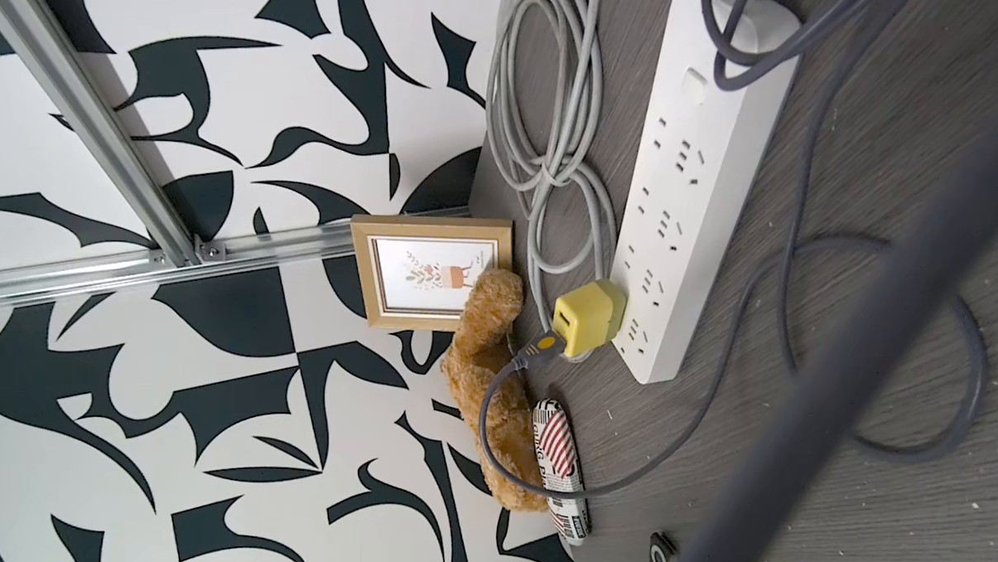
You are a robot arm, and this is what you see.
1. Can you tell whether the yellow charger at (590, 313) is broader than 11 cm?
no
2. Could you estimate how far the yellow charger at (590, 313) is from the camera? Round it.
38 cm
